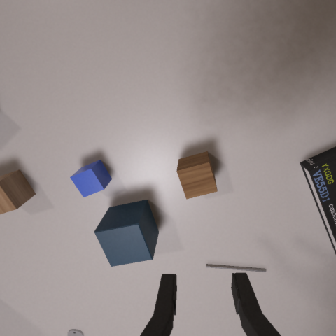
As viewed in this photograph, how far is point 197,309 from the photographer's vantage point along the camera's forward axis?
36.8 cm

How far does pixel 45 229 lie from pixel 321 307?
16.47 inches

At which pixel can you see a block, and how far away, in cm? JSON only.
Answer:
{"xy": [128, 233], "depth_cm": 25.9}

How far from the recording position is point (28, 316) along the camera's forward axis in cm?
41.0

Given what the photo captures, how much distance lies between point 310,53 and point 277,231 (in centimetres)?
20.9

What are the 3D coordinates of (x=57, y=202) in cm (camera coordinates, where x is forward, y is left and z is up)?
(31.5, 13.9, -4.4)

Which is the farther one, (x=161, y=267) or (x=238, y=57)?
(x=161, y=267)

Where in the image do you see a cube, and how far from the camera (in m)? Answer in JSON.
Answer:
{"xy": [196, 175], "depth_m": 0.242}

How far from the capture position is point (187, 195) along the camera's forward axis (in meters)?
0.252

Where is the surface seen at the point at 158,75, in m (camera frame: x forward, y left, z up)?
(0.241, 0.009, 0.094)

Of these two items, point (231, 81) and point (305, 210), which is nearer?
point (231, 81)

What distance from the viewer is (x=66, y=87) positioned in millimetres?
257

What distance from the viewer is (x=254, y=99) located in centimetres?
23.9

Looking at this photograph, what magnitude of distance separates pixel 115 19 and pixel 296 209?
11.31 inches

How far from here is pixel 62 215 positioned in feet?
1.058

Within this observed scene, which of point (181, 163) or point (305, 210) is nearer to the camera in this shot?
point (181, 163)

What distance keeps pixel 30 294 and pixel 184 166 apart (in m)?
0.333

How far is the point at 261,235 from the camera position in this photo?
0.994 ft

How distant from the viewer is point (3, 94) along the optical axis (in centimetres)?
26.7
